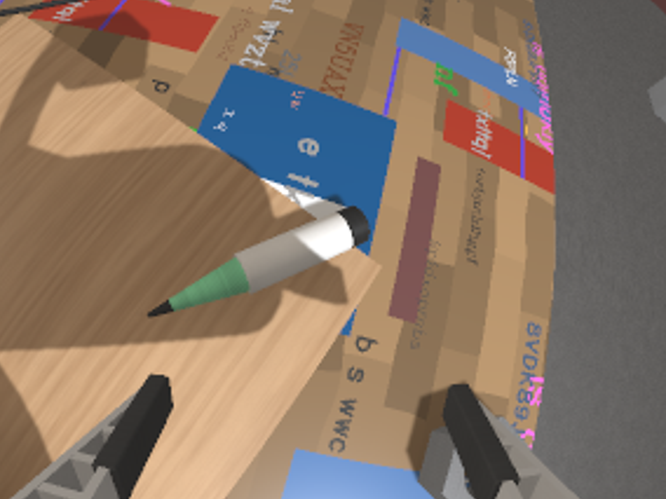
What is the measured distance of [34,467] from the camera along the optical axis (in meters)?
0.109

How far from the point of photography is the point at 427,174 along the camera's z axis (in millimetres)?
191

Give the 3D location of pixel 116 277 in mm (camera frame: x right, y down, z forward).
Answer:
(-81, 10, 139)

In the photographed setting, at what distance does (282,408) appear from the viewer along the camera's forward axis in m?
0.143

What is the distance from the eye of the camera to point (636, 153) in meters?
1.818

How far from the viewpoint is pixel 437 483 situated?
13.4 centimetres

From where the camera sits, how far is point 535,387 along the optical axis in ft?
0.573

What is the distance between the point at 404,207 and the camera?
0.596 ft

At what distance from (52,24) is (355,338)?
0.220m

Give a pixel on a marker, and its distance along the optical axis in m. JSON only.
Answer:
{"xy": [275, 258], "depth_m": 0.143}

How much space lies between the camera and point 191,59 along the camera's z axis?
176mm

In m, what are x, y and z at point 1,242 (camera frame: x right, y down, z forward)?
(-0.132, -0.003, 0.128)

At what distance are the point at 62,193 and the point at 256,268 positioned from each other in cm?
8.8
